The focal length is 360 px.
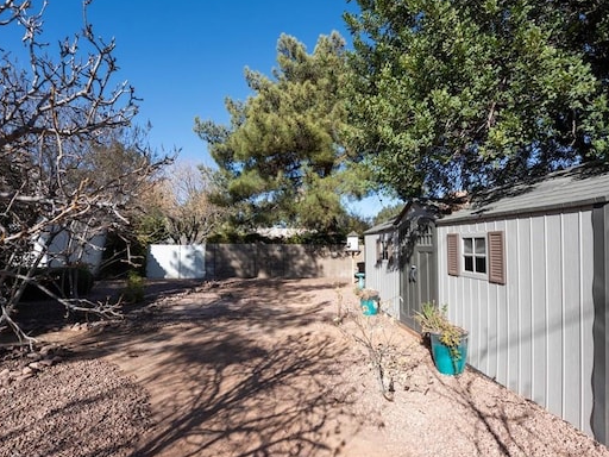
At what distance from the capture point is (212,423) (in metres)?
3.41

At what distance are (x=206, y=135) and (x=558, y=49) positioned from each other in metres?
13.6

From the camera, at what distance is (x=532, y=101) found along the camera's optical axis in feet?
17.7

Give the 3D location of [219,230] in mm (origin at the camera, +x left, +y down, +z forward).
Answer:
(5096, 127, 21239)

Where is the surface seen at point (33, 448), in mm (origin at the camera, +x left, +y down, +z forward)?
(2193, 1778, 2767)

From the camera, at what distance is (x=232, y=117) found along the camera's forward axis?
53.0 feet

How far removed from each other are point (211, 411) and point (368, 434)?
5.25 ft

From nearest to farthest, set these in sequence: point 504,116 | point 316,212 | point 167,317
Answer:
point 504,116
point 167,317
point 316,212

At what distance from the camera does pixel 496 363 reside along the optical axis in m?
4.52

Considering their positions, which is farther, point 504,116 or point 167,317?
point 167,317

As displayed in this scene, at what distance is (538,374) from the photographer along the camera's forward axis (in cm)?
385

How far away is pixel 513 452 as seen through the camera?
305cm

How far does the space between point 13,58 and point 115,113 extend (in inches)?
151

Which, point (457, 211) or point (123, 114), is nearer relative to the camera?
point (123, 114)

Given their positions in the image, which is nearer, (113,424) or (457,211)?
(113,424)

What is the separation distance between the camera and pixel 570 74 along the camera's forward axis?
4903 mm

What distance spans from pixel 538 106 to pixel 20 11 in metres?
6.09

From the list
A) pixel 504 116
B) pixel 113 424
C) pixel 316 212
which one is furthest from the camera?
pixel 316 212

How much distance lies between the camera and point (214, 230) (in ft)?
70.4

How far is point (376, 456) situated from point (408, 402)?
39.2 inches

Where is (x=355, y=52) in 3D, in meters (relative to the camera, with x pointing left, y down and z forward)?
(-1.03, -3.62, 7.65)

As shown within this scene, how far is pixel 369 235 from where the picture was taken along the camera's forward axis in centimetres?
1081

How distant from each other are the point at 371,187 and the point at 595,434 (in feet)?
16.1
